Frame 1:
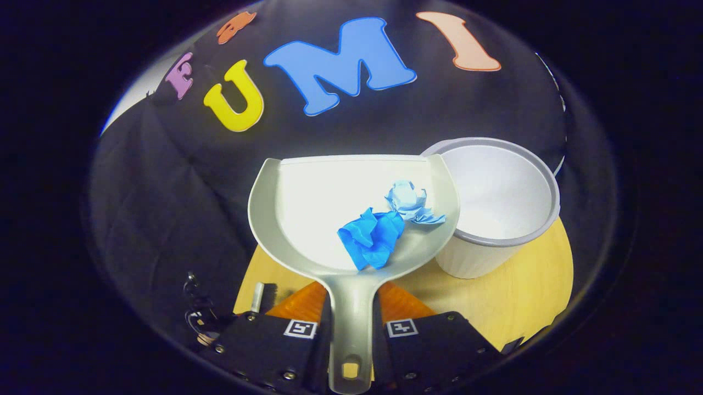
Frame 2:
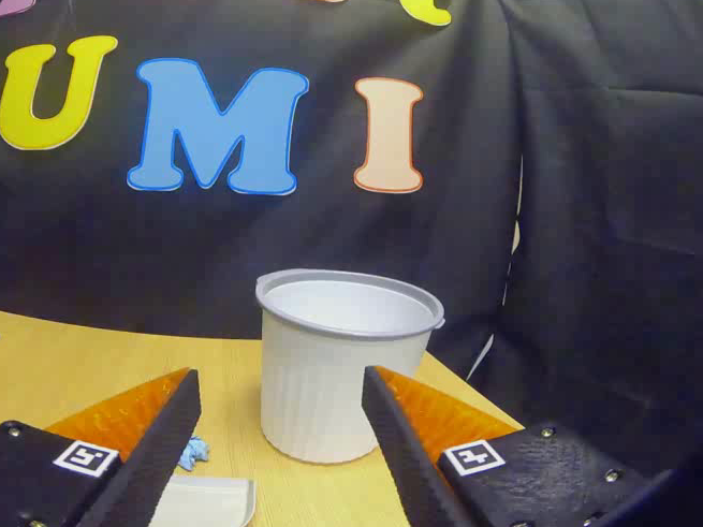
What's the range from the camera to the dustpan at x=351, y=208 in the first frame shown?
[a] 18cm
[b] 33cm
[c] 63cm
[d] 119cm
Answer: [a] 18cm
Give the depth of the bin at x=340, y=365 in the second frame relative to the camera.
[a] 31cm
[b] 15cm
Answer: [a] 31cm
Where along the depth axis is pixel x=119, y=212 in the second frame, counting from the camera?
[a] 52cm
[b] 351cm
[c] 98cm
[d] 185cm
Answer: [a] 52cm
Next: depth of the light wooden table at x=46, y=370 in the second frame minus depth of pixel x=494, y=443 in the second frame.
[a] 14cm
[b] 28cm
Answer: [b] 28cm
